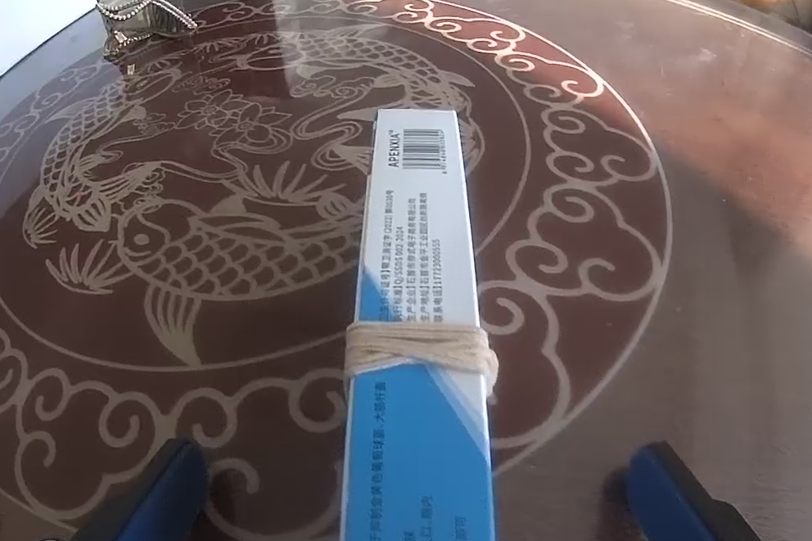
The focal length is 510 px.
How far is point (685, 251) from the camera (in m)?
0.15
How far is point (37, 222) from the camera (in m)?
0.17
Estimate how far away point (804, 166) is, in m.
0.19
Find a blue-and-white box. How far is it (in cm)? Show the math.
Location: (417, 394)
Endpoints: (345, 435), (489, 435)
Apparent size = 489 - 345 = 144 px
Physical size ≈ 2.5 cm
Distance from the camera = focal length · physical size / apparent size = 510 · 2.5 / 144 = 8.9 cm
